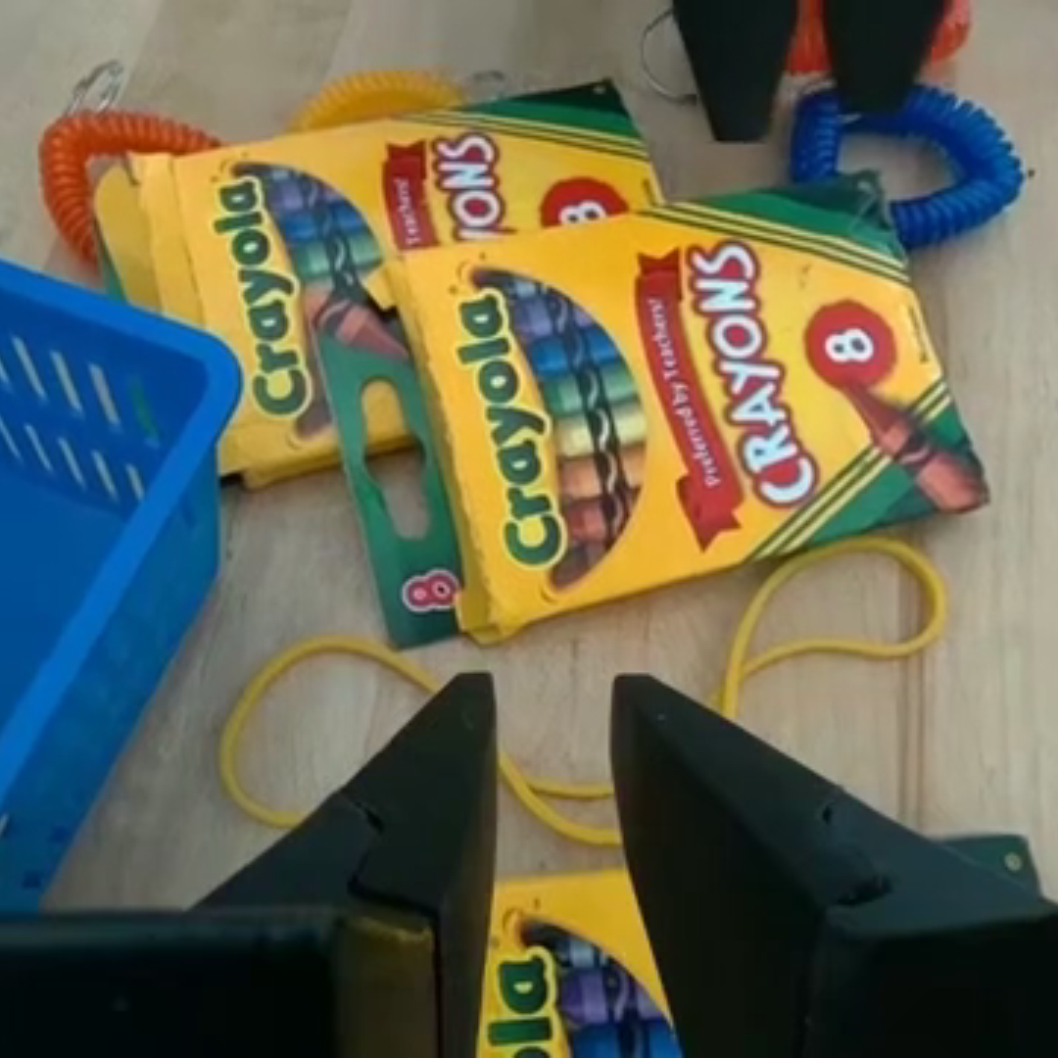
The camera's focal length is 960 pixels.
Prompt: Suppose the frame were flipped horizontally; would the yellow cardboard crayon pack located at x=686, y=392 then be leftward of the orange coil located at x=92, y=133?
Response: Yes

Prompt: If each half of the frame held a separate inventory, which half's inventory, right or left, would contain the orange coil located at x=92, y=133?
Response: Left

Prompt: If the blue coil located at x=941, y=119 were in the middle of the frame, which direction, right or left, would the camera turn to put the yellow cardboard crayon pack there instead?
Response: Left

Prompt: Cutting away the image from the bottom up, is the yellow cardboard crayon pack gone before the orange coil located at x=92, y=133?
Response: Yes

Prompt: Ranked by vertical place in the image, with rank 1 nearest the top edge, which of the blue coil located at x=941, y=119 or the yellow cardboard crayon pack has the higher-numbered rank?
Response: The yellow cardboard crayon pack

